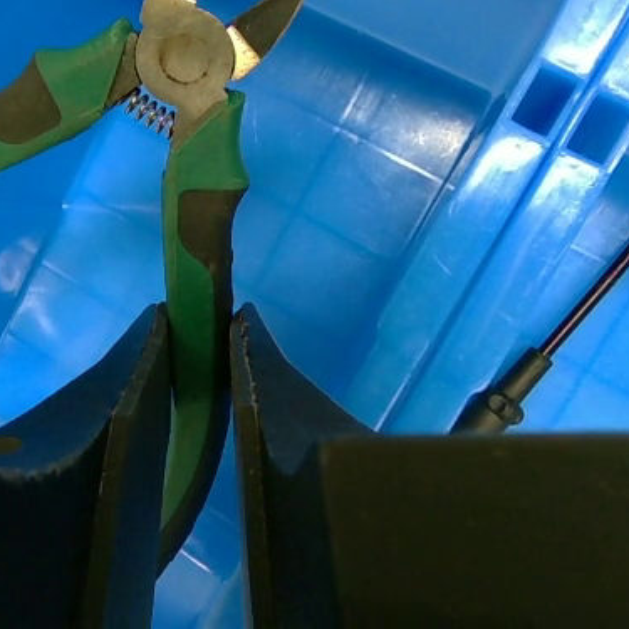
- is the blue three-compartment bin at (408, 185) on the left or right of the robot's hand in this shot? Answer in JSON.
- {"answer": "right"}
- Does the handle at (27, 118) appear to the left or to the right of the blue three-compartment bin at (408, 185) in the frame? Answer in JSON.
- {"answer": "left"}
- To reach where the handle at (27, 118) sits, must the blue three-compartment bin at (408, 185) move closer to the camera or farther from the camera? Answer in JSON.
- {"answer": "closer"}
